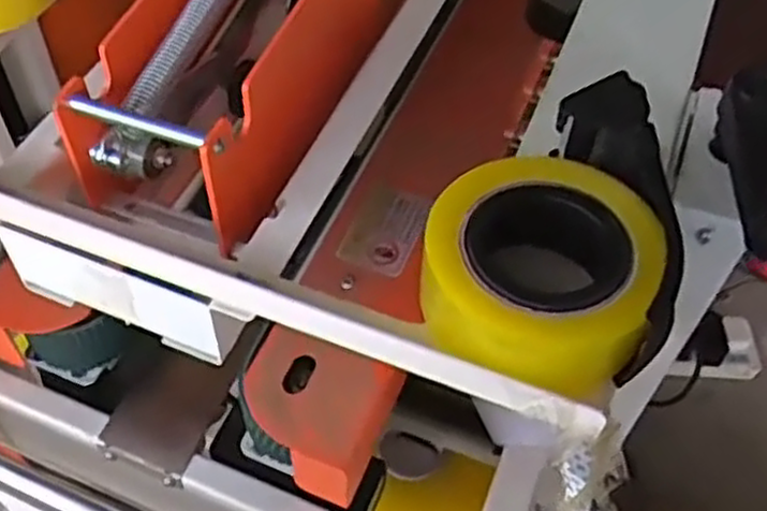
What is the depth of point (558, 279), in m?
0.369
